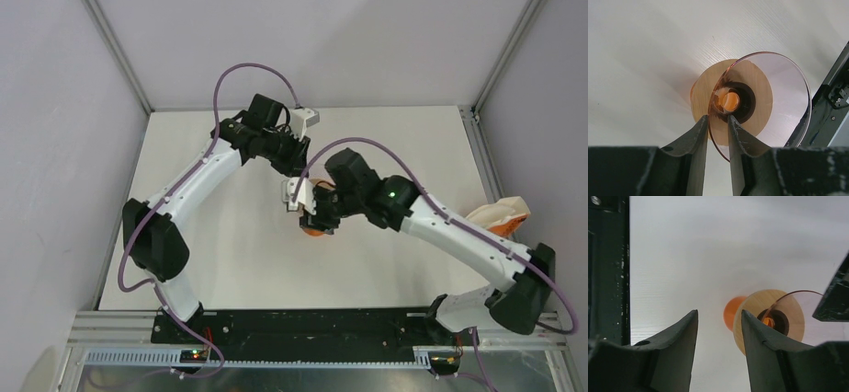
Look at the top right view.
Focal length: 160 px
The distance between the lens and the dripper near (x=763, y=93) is 21.0 centimeters.
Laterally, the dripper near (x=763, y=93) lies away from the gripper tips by 6.0 centimeters right.
